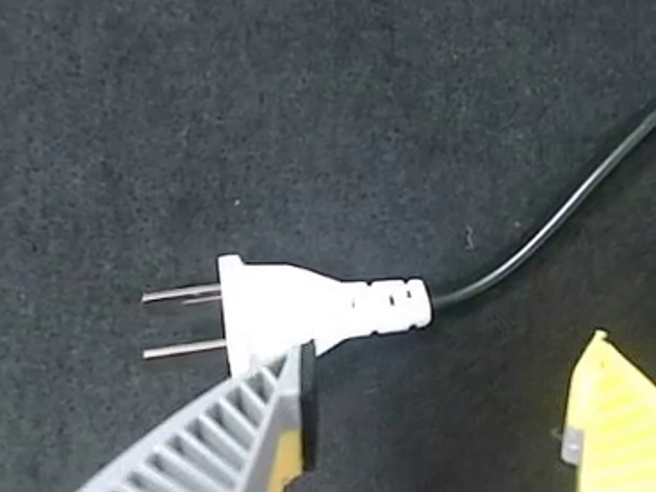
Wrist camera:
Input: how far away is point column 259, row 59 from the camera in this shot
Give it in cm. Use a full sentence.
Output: Along the camera's viewing axis, point column 259, row 59 is 16.8 cm out.
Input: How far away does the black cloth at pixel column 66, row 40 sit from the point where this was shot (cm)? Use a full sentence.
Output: The black cloth at pixel column 66, row 40 appears at a camera distance of 17.2 cm.
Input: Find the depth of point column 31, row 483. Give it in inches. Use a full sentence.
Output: The range from the camera to point column 31, row 483 is 6.3 in.
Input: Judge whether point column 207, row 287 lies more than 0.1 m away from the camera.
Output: yes
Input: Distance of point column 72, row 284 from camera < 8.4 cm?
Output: no
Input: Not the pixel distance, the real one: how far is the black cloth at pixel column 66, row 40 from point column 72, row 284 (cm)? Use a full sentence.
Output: The estimated distance from point column 72, row 284 to the black cloth at pixel column 66, row 40 is 5.1 cm.
